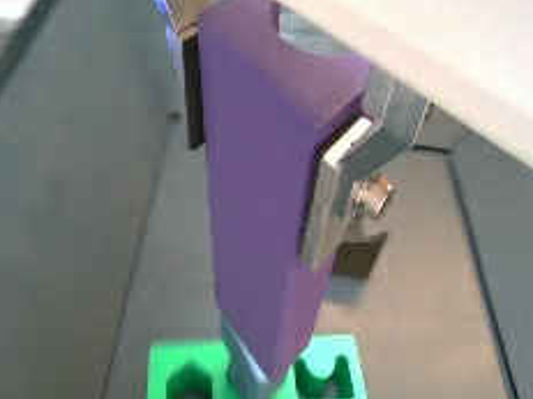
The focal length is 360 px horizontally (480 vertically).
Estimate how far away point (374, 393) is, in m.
0.434
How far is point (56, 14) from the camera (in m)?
0.484
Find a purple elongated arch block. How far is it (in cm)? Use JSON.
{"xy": [268, 104], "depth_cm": 12.5}
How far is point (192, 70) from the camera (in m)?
0.152
